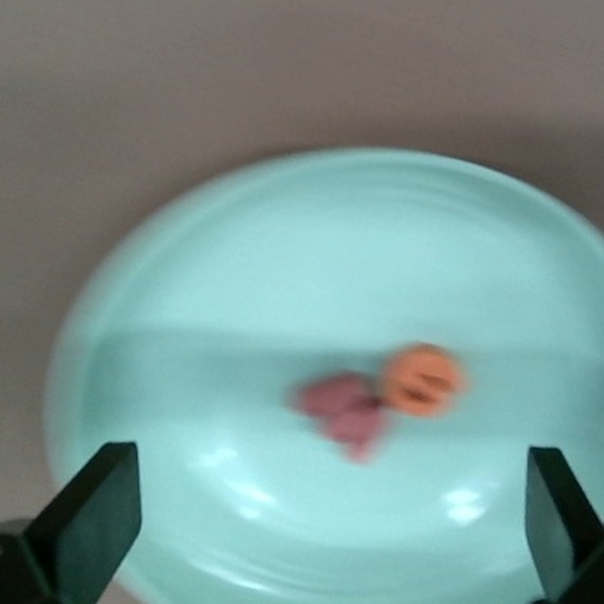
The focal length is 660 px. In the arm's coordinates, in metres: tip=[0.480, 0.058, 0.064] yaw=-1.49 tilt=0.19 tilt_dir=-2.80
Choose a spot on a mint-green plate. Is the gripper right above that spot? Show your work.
Mint-green plate: pixel (303, 266)
Spot straight below the gripper: (339, 338)
Offset right in the image ≈ -0.011 m
Offset up in the image ≈ 0.028 m
Image right, in the arm's axes = (cos(yaw), sin(yaw)) = (cos(-1.49), sin(-1.49)) = (0.081, -0.997)
Image up, in the arm's axes = (-sin(yaw), cos(yaw)) = (0.997, 0.081)
Move = offset right * image right + offset up * image up = -0.011 * (0.081, -0.997) + 0.028 * (0.997, 0.081) = (0.027, 0.013) m
Goal = tip + move = (0.480, 0.058) + (0.027, 0.013) = (0.507, 0.071) m
Length of the move = sqrt(0.027^2 + 0.013^2) = 0.030 m
Lined up (within 0.02 m)? 0.030 >= 0.02, so no
